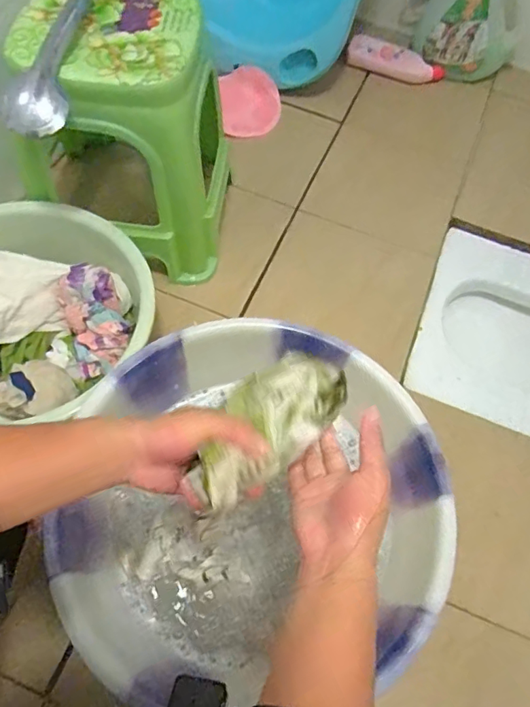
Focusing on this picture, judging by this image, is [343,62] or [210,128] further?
[343,62]

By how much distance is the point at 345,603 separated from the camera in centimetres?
28.0

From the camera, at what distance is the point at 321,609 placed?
0.924 ft

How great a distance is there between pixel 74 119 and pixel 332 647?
0.669 meters

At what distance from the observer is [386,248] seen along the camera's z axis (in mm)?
981

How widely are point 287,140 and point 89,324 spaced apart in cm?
60.9

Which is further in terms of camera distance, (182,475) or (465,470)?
(465,470)

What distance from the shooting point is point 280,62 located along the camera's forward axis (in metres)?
1.078

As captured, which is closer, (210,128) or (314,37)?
(210,128)

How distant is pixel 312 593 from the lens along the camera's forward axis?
0.291 metres

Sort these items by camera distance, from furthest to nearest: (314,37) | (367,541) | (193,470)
1. (314,37)
2. (193,470)
3. (367,541)

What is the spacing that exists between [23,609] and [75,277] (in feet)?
1.484

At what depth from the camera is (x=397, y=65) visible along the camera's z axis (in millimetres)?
1150

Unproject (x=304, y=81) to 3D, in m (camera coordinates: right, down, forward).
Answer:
(0.090, -0.615, 1.121)

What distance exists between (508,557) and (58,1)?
99.4 centimetres

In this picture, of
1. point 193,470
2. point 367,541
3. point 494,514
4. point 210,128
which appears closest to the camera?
point 367,541

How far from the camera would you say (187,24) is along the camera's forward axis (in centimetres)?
67.2

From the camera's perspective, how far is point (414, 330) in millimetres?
903

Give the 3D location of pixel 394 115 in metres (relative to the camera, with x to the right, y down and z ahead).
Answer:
(0.291, -0.535, 1.112)

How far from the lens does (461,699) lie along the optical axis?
2.093ft

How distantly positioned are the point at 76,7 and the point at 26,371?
1.621ft

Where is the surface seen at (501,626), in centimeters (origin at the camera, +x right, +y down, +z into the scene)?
(31.7, 36.7, 66.6)

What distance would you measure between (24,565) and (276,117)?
3.218 feet
